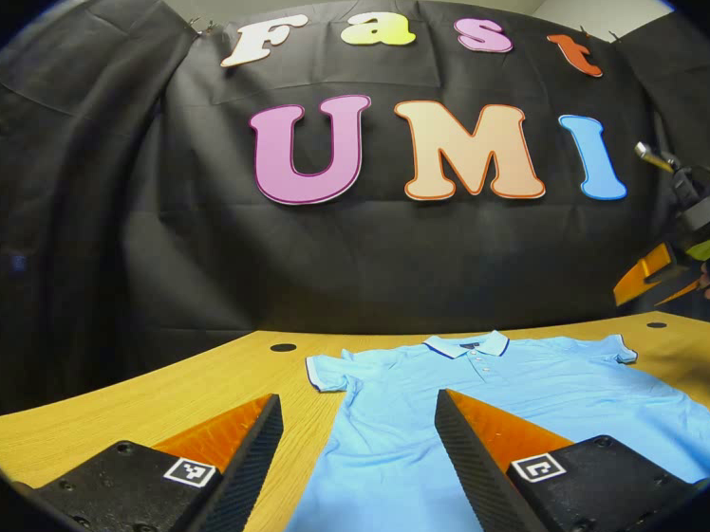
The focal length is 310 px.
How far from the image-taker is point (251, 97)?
2.133ft

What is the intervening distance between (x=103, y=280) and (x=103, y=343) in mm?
190

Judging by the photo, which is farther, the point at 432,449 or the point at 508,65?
the point at 508,65

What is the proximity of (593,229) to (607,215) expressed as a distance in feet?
0.21

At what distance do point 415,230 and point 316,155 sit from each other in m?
0.28

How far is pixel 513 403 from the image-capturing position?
24.9 centimetres

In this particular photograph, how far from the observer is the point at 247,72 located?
65.4cm

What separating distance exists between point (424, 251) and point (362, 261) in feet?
0.43

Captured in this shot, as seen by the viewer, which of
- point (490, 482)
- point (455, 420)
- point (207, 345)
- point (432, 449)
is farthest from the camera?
point (207, 345)

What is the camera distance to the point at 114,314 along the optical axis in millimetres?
605

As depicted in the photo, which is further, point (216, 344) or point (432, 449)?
point (216, 344)

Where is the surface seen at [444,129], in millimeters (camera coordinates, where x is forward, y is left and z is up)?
(592, -198, 345)

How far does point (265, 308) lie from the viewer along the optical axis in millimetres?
694

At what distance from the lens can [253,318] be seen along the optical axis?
70.3cm

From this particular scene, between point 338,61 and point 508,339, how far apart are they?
837 mm

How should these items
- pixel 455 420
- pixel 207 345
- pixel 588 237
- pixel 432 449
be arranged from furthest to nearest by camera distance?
pixel 207 345
pixel 588 237
pixel 432 449
pixel 455 420

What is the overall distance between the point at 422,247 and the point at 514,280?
21.7 cm

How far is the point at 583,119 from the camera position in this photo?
21.07 inches

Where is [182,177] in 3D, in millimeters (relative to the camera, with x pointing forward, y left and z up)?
(662, 442, 259)

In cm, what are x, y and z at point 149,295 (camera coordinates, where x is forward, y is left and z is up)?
(64.6, 52.4, -8.3)

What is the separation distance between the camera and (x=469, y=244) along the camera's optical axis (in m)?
0.59

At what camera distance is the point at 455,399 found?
12.8cm

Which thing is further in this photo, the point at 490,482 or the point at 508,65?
the point at 508,65
